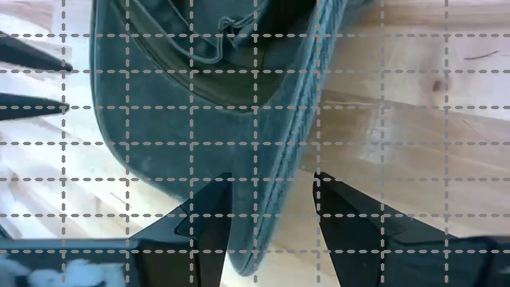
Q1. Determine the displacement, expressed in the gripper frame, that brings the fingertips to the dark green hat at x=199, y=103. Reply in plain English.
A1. Should be 4.5 cm to the left, 2.1 cm up and 6.7 cm forward.

